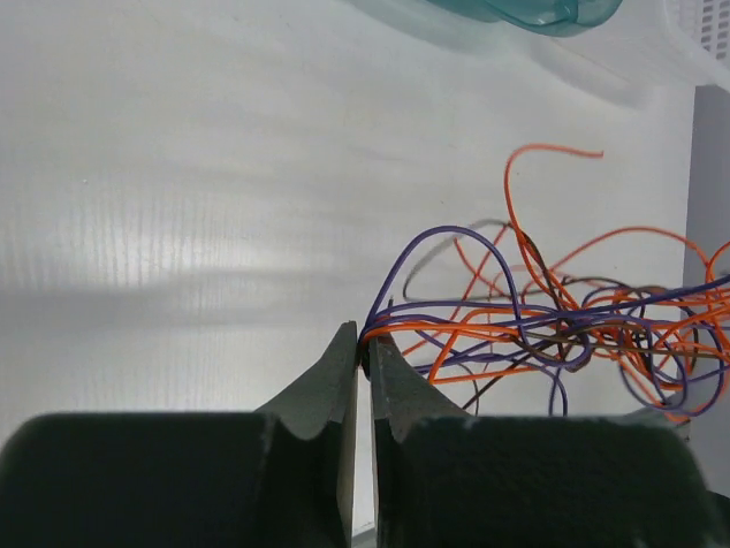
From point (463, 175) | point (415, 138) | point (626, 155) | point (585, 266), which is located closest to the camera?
point (415, 138)

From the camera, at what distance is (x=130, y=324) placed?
21.0cm

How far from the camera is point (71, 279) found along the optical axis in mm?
195

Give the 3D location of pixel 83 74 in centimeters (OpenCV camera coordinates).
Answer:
(-12.5, -8.8, 19.5)

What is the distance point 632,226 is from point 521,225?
227 mm

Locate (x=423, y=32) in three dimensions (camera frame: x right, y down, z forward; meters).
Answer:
(0.039, -0.168, 0.314)

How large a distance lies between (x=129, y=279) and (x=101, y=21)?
0.382 ft

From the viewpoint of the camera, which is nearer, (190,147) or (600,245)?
(190,147)

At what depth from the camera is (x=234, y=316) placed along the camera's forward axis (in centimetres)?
24.1

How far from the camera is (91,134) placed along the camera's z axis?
0.198 metres

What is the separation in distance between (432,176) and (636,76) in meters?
0.271

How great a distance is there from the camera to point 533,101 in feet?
1.292

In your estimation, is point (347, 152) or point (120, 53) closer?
point (120, 53)

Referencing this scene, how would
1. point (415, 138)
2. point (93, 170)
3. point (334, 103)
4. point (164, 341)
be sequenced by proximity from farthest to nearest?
point (415, 138)
point (334, 103)
point (164, 341)
point (93, 170)

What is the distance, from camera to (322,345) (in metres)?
0.276

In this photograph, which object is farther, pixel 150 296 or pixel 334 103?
pixel 334 103

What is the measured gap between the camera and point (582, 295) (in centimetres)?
45.9

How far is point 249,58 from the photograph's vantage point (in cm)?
24.0

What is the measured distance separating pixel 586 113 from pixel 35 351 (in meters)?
0.486

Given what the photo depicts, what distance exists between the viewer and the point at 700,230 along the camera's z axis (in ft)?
2.234

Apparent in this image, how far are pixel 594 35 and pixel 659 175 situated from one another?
293 millimetres

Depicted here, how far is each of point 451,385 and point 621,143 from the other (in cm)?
35.3

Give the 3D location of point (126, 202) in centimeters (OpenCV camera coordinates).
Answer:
(-11.3, -3.3, 20.7)
